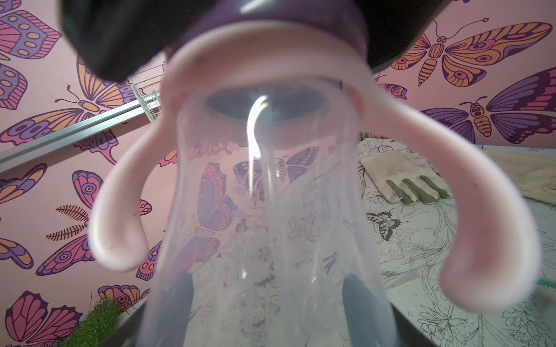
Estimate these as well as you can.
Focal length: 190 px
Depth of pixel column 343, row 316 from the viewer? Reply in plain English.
7.0 centimeters.

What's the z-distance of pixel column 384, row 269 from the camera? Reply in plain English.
Looks like 34.0 centimeters.

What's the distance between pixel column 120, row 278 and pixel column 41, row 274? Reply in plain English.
I'd say 14.5 centimeters.

